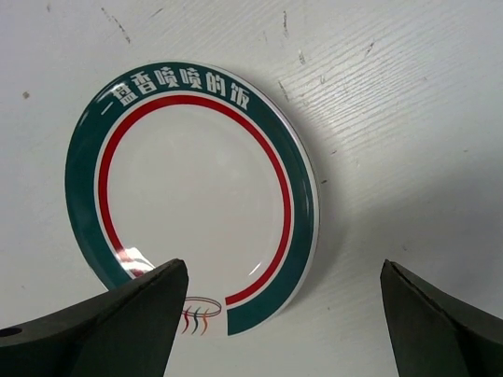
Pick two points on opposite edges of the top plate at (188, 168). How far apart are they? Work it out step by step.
True size ≈ 19.5 cm
Opposite edges: (77, 125), (309, 264)
Size in pixels = √((309 − 77)² + (264 − 125)²) = 270 px
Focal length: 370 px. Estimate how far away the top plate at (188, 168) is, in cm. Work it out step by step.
Depth = focal length × true size ÷ size in pixels = 370 × 19.5 ÷ 270 = 26.7 cm
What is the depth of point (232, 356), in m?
0.32
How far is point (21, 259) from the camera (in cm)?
35.3
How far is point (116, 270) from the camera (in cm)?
29.2
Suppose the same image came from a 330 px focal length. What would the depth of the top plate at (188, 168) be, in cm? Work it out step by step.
Depth = focal length × true size ÷ size in pixels = 330 × 19.5 ÷ 270 = 23.8 cm
